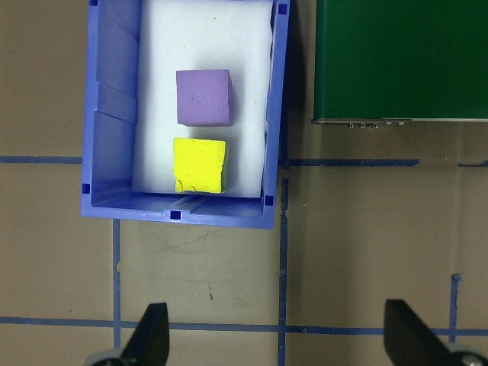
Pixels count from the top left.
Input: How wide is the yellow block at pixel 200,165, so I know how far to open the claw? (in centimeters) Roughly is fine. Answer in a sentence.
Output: Measured across, the yellow block at pixel 200,165 comes to 6cm.
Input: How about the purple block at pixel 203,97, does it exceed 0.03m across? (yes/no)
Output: Yes.
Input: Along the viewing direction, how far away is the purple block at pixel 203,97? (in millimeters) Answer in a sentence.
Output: The z-distance from the camera to the purple block at pixel 203,97 is 411mm.
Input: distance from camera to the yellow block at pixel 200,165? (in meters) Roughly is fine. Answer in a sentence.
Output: Looking through the camera, the yellow block at pixel 200,165 is about 0.41m away.
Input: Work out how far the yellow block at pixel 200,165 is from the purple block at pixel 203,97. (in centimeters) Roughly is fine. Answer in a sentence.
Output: From the yellow block at pixel 200,165 to the purple block at pixel 203,97 it is 8cm.
